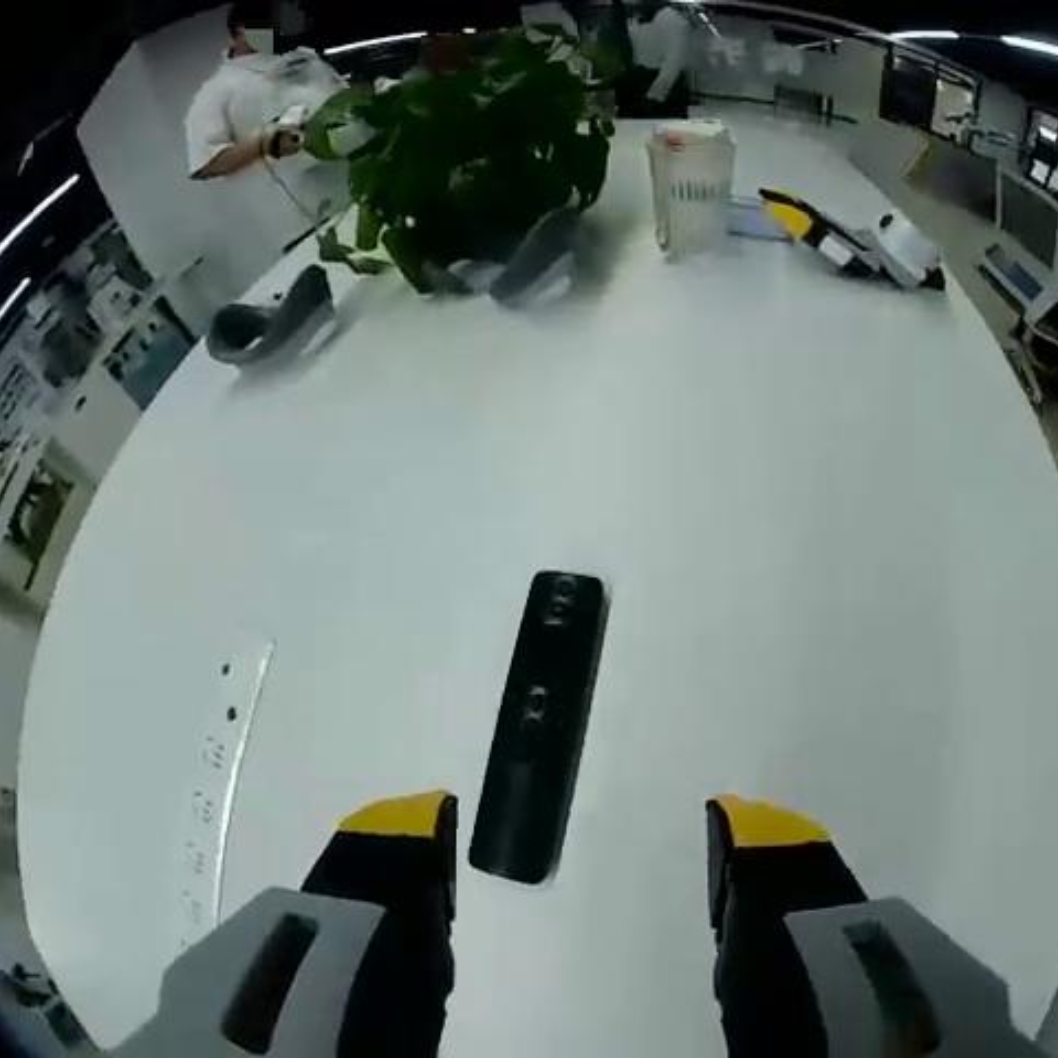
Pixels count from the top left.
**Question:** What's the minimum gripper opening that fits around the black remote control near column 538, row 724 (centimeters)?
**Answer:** 4.1 cm

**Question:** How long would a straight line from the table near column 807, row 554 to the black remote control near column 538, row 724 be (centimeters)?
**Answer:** 16.5 cm

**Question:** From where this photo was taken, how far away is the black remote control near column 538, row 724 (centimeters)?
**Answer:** 20.3 cm

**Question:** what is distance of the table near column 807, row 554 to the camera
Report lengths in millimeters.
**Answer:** 234 mm

